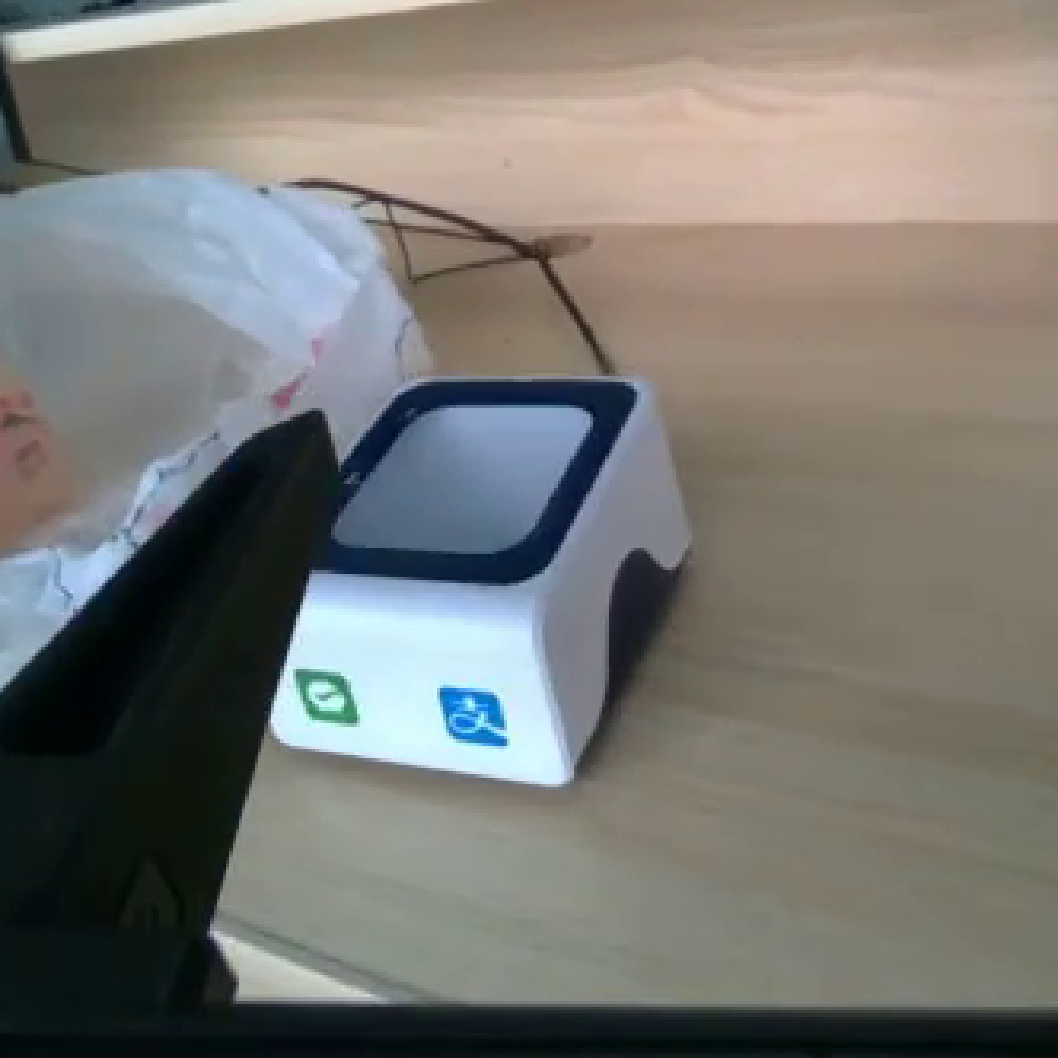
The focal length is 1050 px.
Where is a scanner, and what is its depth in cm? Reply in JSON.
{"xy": [489, 578], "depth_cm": 26.5}
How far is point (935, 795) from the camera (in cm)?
26.4
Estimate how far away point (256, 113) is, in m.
0.783
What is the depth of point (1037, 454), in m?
0.387
